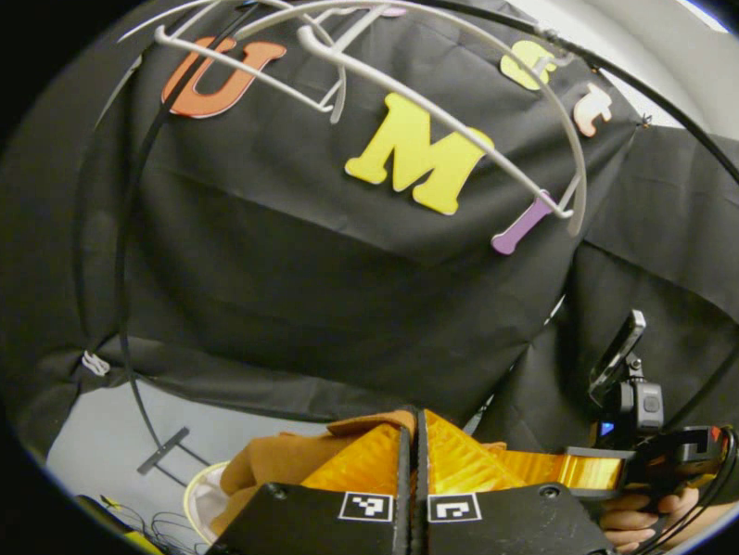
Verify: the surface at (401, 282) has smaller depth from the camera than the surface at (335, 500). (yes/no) No.
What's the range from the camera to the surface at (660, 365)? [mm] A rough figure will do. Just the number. 438
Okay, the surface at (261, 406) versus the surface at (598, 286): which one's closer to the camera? surface at (598, 286)
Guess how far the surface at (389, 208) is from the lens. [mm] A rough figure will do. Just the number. 682
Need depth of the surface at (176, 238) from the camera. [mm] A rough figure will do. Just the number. 646
